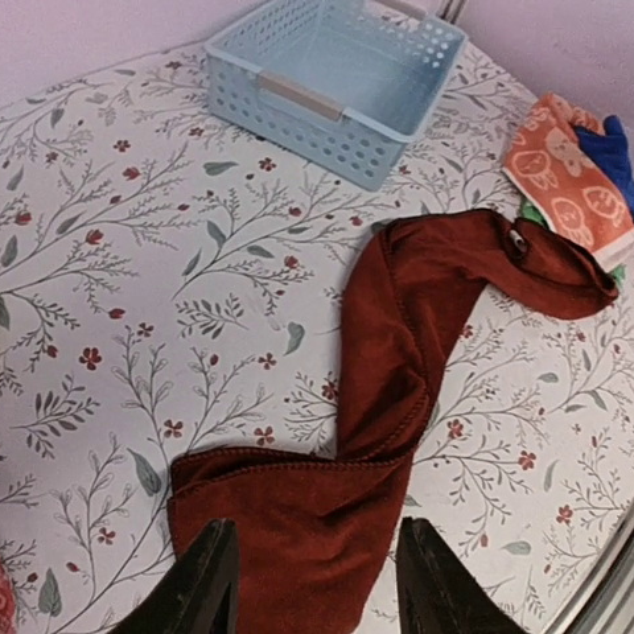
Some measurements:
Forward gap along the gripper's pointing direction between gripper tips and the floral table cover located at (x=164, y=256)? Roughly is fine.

Around 264 millimetres.

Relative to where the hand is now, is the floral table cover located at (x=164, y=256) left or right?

Left.

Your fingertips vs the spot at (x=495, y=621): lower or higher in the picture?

The fingertips are higher in the picture.

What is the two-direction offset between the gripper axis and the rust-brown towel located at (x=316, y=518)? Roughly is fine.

The gripper should go 1 millimetre left and 146 millimetres down.

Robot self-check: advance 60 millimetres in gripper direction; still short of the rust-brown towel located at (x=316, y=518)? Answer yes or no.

Yes.

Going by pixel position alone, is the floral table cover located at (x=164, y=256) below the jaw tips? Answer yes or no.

No.

